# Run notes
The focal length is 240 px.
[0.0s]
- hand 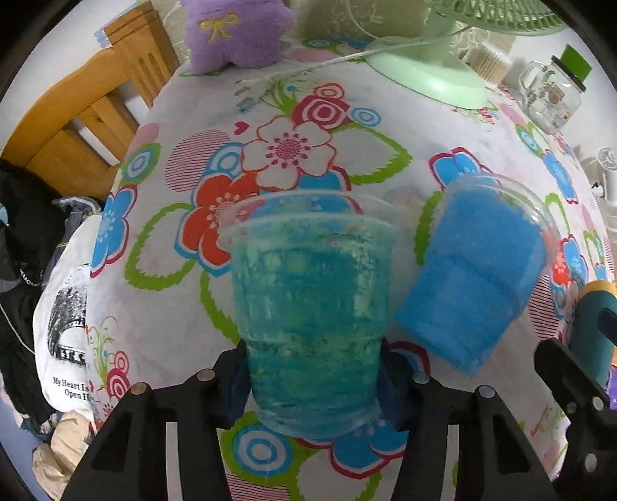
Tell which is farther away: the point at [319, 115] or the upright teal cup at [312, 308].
the point at [319, 115]
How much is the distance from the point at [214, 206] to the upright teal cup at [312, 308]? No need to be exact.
113 mm
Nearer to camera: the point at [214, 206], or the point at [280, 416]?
the point at [280, 416]
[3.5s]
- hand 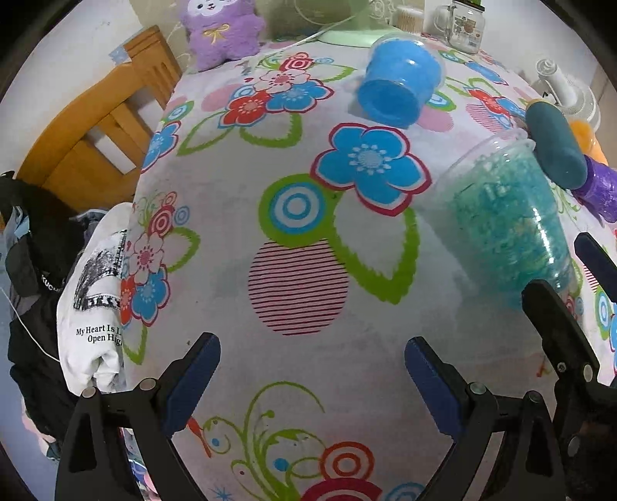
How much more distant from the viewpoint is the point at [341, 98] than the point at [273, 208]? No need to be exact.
38 mm
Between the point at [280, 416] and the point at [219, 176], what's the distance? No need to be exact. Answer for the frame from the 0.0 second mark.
156 mm
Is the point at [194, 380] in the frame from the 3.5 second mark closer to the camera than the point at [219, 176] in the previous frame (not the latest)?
yes
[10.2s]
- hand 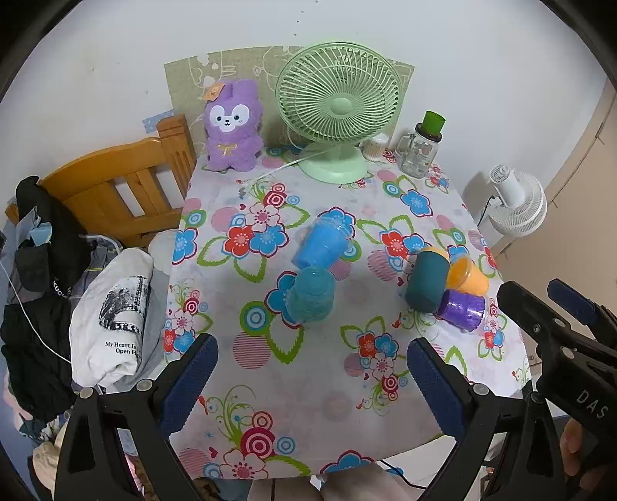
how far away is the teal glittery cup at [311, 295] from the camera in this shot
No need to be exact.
299 mm
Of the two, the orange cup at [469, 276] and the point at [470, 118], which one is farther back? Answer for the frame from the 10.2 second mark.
the point at [470, 118]
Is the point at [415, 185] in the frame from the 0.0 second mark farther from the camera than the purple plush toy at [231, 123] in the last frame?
no
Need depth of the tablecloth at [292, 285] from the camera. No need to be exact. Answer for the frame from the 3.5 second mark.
134 mm
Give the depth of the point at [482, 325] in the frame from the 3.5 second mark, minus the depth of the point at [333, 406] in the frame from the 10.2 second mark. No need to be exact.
-189 mm
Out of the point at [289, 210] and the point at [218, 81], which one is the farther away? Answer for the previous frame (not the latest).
the point at [218, 81]
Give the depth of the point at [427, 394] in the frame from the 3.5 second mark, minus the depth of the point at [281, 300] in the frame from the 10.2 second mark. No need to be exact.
-294 mm
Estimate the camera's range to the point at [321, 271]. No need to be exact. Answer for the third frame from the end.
75 mm
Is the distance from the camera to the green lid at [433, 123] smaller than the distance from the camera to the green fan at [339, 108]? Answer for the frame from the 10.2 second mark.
no
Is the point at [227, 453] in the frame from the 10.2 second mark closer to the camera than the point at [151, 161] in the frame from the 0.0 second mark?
no
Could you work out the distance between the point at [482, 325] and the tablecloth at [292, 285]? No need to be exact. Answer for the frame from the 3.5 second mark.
117 mm
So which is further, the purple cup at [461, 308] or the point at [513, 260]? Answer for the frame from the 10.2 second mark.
the point at [513, 260]
